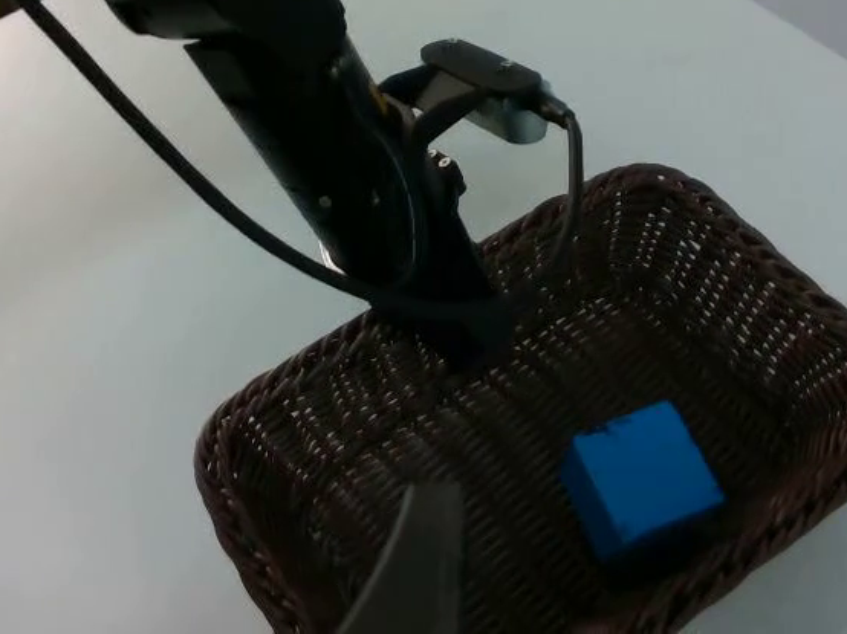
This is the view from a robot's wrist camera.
(1) I'm curious how wide the small blue block at (x=636, y=477) is. Give it in cm. Digits only.
Solution: 6.5
(2) Tell me the distance from the viewpoint to the basket at (x=675, y=304). Give it in cm. Digits only.
Solution: 51.3
(3) Find the depth of the small blue block at (x=636, y=477). Give it in cm. Digits only.
Solution: 40.7
